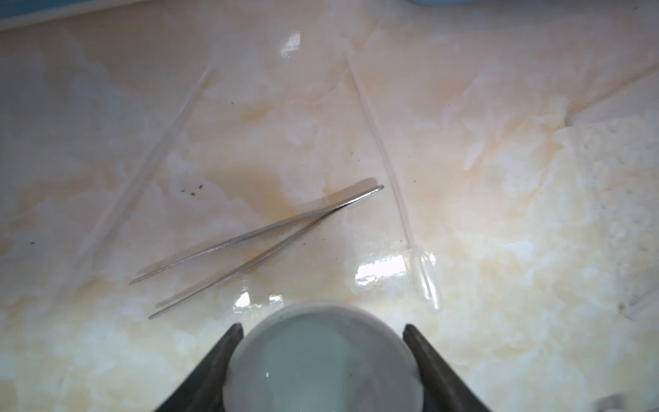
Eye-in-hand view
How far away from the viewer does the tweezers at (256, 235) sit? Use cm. The z-distance from the camera to the tweezers at (256, 235) is 12.7 cm.
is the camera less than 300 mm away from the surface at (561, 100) yes
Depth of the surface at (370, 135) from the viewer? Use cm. The distance from the camera to the surface at (370, 135) is 12.6 cm.
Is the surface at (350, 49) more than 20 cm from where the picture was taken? no
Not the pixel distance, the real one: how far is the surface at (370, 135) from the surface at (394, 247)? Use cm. The vector from the surface at (370, 135) to the surface at (394, 247) has a length of 6.1 cm.
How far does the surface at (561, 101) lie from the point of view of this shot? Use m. The camera sees the surface at (561, 101) at a depth of 0.133 m.
